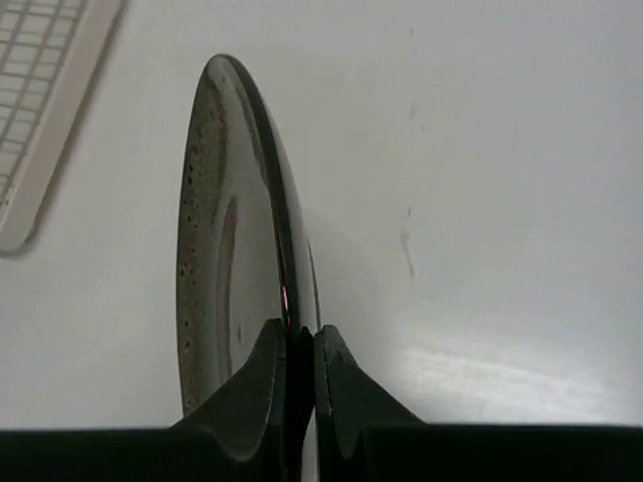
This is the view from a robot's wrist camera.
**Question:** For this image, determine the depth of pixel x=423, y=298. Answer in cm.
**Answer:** About 38.2 cm

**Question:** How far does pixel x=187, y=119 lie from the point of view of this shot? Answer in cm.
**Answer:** About 46.6 cm

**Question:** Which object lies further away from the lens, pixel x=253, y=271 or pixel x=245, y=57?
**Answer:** Pixel x=245, y=57

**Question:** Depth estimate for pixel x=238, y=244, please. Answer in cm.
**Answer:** About 21.5 cm

